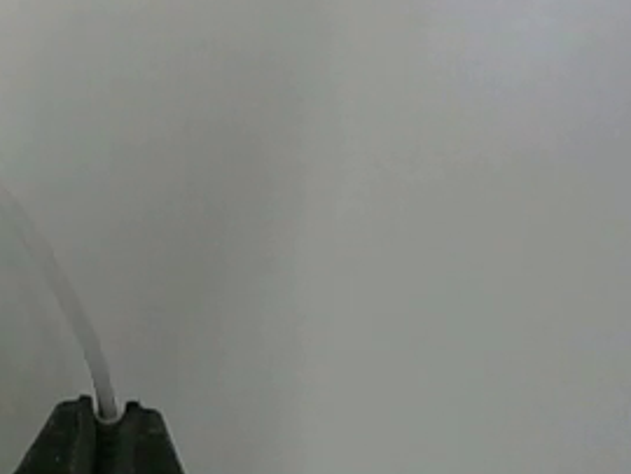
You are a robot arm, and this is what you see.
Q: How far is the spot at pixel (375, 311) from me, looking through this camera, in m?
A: 0.181m
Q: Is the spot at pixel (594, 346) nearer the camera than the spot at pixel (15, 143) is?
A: No
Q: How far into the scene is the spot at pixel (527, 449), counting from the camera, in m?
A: 0.195m
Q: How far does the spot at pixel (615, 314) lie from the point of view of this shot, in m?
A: 0.191m
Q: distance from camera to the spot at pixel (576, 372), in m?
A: 0.192m
